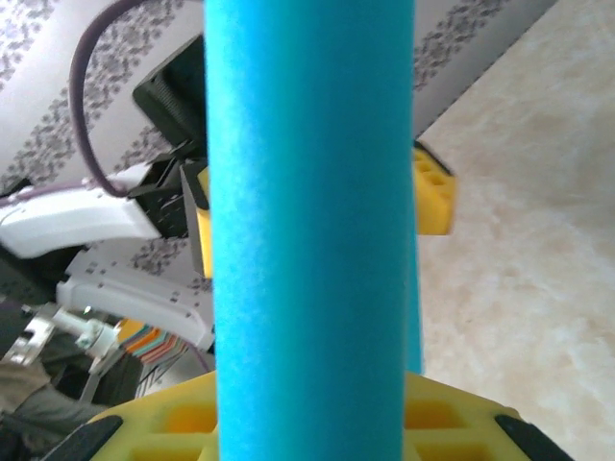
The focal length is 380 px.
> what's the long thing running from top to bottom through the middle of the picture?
a smooth blue cylinder shape
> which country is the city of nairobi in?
kenya
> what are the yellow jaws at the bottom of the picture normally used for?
they're used for gripping and holding things.
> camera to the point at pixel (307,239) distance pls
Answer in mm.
45 mm
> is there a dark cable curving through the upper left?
yes, there is
